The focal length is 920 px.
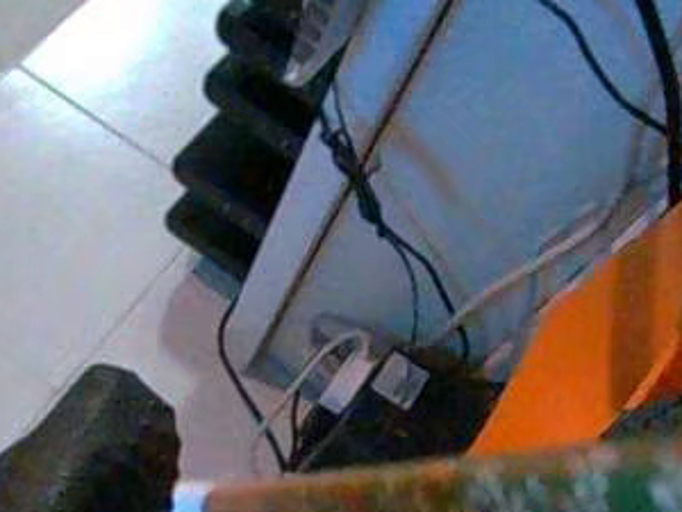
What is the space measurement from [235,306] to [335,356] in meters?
0.105

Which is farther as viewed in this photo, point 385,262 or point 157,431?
point 385,262

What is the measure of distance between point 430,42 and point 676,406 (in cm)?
42.8

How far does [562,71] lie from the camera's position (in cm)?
47.9

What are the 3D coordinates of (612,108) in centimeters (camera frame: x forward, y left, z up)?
(47.7, -14.0, 7.5)

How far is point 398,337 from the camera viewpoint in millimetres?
737

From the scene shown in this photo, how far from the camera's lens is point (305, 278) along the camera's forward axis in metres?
0.753

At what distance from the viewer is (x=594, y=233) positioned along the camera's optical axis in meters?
0.539

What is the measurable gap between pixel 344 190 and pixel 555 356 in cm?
23.1

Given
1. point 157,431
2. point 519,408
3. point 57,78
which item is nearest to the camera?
point 157,431

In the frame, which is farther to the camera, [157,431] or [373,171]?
[373,171]

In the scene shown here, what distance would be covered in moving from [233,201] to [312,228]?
0.404 ft

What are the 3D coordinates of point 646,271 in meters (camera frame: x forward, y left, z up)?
(0.407, -0.137, -0.007)

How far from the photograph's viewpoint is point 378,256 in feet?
2.236

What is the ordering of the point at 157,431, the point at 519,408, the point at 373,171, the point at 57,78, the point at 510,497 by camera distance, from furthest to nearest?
the point at 57,78 → the point at 373,171 → the point at 519,408 → the point at 157,431 → the point at 510,497

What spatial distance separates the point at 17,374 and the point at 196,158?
10.86 inches

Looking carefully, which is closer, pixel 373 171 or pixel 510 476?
pixel 510 476

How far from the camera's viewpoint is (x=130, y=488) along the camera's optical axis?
0.084 metres

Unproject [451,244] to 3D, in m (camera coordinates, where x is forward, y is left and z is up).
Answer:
(0.627, -0.075, 0.007)

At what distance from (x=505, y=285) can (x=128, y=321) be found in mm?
428

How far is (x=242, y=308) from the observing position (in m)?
0.816

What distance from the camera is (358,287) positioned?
72.6 centimetres

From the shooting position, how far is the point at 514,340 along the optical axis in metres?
0.654
